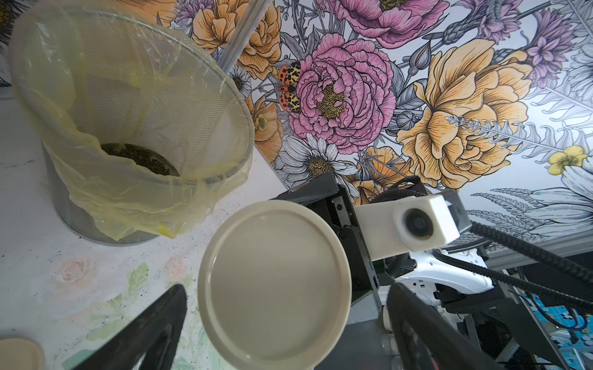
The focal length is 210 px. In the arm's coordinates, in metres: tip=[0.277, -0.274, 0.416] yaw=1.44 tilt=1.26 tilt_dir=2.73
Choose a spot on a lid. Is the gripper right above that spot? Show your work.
Lid: pixel (272, 281)
Going straight down, the gripper lands at: (268, 302)
Gap right in the image ≈ -0.001 m
Gap up in the image ≈ 0.009 m
Image right, in the arm's axes = (cos(yaw), sin(yaw)) = (cos(1.44), sin(1.44)) = (0.130, 0.991)
Image up, in the arm's axes = (-sin(yaw), cos(yaw)) = (-0.991, 0.130)
Move = gap right × image right + gap up × image up = -0.001 × (0.130, 0.991) + 0.009 × (-0.991, 0.130) = (-0.009, 0.000) m
Goal = tip + move = (0.277, -0.274) + (-0.009, 0.000) = (0.268, -0.274) m
Length of the move = √((-0.009)² + 0.000²) = 0.009 m
Lined up (within 0.02 m)? 0.009 < 0.02, so yes
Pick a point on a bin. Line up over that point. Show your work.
Bin: pixel (247, 128)
Going straight down, the gripper lands at: (268, 302)
Gap right in the image ≈ 0.023 m, ignoring height (the point only appears left of the landing spot because of the viewpoint)
Gap up in the image ≈ 0.270 m
Image right, in the arm's axes = (cos(yaw), sin(yaw)) = (cos(1.44), sin(1.44)) = (0.130, 0.991)
Image up, in the arm's axes = (-sin(yaw), cos(yaw)) = (-0.991, 0.130)
Move = gap right × image right + gap up × image up = 0.023 × (0.130, 0.991) + 0.270 × (-0.991, 0.130) = (-0.265, 0.058) m
Goal = tip + move = (0.277, -0.274) + (-0.265, 0.058) = (0.012, -0.216) m
Length of the move = √((-0.265)² + 0.058²) = 0.271 m
Lined up before moving (within 0.02 m)? 0.271 ≥ 0.02, so no
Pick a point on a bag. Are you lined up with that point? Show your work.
Bag: pixel (128, 205)
Going straight down, the gripper lands at: (268, 302)
Gap right in the image ≈ -0.077 m
Gap up in the image ≈ 0.089 m
Image right, in the arm's axes = (cos(yaw), sin(yaw)) = (cos(1.44), sin(1.44)) = (0.130, 0.991)
Image up, in the arm's axes = (-sin(yaw), cos(yaw)) = (-0.991, 0.130)
Move = gap right × image right + gap up × image up = -0.077 × (0.130, 0.991) + 0.089 × (-0.991, 0.130) = (-0.098, -0.065) m
Goal = tip + move = (0.277, -0.274) + (-0.098, -0.065) = (0.179, -0.339) m
Length of the move = √((-0.098)² + (-0.065)²) = 0.118 m
Lined up (within 0.02 m)? 0.118 ≥ 0.02, so no
